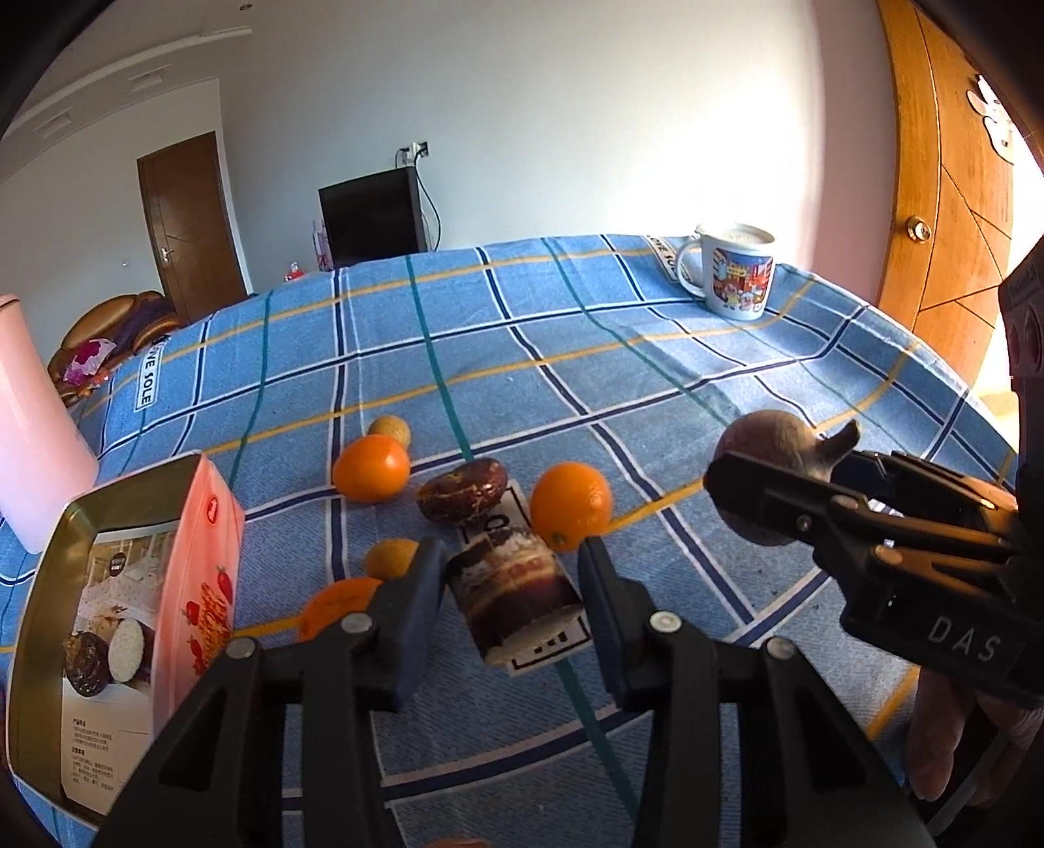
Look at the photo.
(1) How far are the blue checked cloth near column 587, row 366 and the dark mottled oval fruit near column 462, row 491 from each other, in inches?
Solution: 6.7 in.
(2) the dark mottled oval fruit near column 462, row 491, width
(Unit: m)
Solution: 0.025 m.
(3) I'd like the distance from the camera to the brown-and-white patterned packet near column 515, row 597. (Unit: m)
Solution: 0.100 m.
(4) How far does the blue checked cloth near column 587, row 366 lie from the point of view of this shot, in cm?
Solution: 29.5 cm.
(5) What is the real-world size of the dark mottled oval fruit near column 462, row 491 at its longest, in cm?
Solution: 4.2 cm.
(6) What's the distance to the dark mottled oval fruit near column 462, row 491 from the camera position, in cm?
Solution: 16.7 cm.
